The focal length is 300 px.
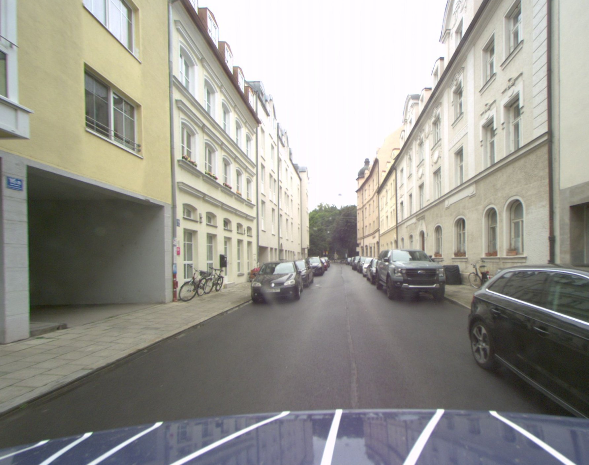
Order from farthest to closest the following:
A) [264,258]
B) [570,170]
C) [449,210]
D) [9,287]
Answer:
[264,258] > [449,210] > [570,170] > [9,287]

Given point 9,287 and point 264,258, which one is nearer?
point 9,287

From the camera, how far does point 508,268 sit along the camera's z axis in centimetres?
940

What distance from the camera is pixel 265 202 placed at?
2363 centimetres

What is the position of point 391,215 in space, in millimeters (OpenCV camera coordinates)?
(11472, -1935, 33848)

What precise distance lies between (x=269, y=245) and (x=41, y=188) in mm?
16767

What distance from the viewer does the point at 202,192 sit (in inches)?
522

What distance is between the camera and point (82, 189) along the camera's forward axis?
7597mm

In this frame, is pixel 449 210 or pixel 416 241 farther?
pixel 416 241

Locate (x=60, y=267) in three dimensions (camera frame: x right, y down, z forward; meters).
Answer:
(-7.07, 1.15, 10.45)

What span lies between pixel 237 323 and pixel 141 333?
214 centimetres

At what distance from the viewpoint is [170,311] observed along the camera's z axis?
9.36m

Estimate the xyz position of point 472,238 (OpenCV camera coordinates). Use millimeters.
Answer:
(7989, 243, 12369)

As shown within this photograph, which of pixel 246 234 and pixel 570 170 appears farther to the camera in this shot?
pixel 246 234

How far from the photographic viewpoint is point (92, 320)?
829cm

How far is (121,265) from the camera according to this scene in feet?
33.7

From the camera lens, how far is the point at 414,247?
74.9 ft

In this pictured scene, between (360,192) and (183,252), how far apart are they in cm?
5699

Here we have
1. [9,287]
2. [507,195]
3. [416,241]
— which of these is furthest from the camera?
[416,241]

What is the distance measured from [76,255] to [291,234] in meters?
25.2

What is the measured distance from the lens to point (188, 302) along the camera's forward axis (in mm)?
11185

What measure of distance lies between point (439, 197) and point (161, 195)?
1536 cm

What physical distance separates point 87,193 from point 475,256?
13402 mm
